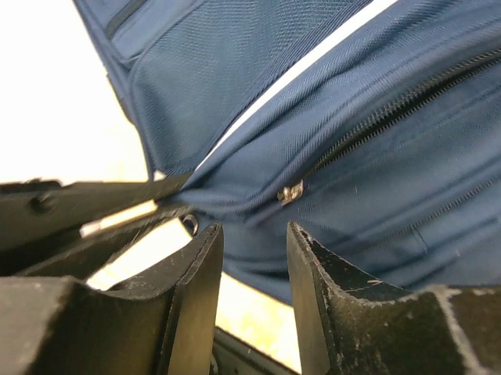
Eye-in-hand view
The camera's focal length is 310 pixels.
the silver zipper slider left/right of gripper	right
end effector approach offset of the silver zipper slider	1.1 centimeters
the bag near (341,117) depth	11.4 centimeters
